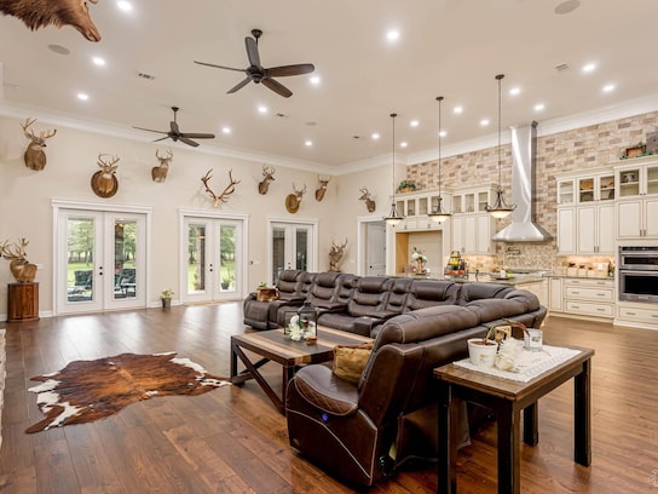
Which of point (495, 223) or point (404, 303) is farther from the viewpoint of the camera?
point (495, 223)

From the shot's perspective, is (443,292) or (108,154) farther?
(108,154)

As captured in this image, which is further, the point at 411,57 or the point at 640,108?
the point at 640,108

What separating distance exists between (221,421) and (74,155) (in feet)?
23.3

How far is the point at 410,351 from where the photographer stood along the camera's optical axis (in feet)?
6.08

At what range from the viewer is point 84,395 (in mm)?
3437

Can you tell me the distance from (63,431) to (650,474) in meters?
3.89

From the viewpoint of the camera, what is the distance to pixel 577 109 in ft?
23.5

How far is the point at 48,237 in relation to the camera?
24.0ft

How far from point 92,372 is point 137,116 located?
538 cm

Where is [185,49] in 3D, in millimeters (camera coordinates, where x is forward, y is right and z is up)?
(4982, -1872, 2583)

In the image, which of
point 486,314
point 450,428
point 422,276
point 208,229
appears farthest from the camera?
point 208,229

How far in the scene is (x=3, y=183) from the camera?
6893mm

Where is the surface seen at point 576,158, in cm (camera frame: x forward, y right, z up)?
(760, 494, 177)

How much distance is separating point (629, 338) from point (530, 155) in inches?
159

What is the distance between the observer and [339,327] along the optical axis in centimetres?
488

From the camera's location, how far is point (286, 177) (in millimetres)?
10907

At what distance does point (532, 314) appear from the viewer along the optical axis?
9.98ft

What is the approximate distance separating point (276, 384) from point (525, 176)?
22.8ft

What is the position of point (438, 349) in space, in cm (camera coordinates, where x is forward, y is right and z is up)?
(199, 58, -54)

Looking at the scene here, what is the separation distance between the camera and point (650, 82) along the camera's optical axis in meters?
6.07

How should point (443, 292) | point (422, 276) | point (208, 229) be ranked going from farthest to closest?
point (208, 229) → point (422, 276) → point (443, 292)

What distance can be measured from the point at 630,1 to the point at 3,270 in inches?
390
